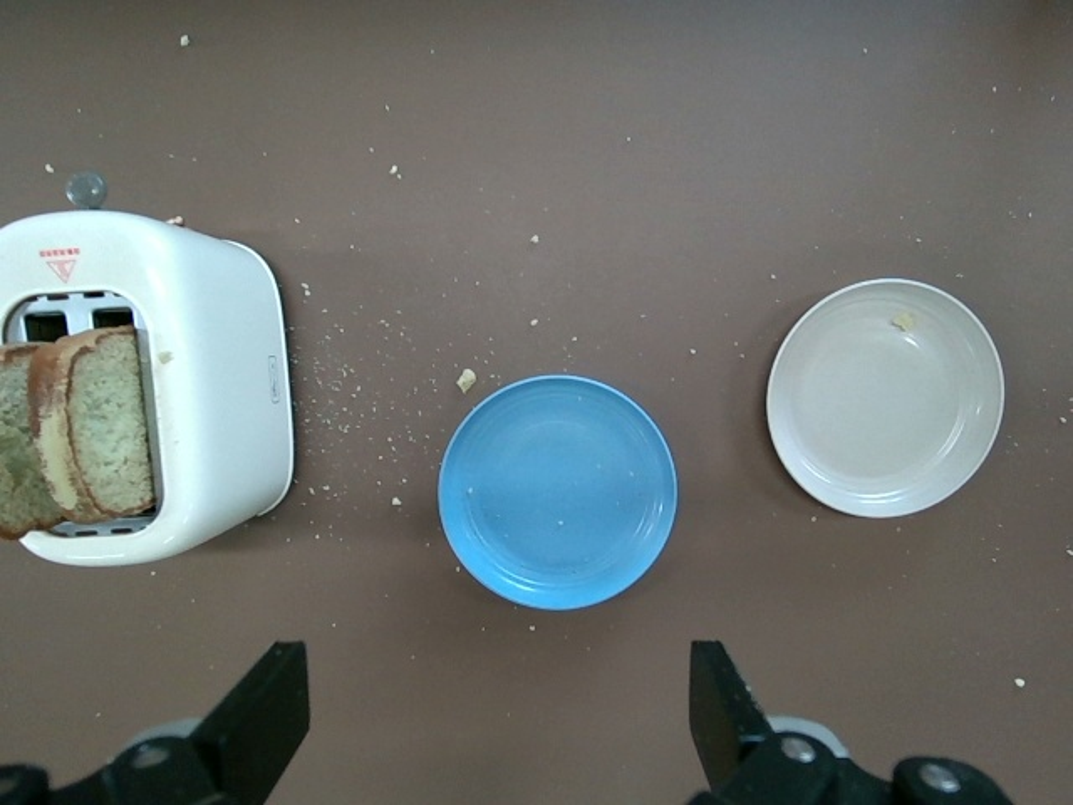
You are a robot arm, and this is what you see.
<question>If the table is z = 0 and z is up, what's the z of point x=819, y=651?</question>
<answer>Its height is 0.0 centimeters.</answer>
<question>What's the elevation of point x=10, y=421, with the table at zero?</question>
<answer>It's 19.6 centimeters up.</answer>
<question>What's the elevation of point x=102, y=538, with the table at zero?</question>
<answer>It's 15.9 centimeters up.</answer>
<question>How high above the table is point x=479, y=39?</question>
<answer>It's 0.0 centimeters up.</answer>
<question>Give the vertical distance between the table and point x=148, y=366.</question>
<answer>It's 15.7 centimeters up.</answer>
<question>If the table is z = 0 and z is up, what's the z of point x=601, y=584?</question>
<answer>It's 1.6 centimeters up.</answer>
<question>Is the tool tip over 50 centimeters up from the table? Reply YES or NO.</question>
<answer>NO</answer>
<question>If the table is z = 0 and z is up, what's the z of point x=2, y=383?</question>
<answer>Its height is 19.7 centimeters.</answer>
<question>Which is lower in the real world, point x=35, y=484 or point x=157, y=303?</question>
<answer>It's point x=157, y=303.</answer>
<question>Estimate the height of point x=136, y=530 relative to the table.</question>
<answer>It's 15.7 centimeters up.</answer>
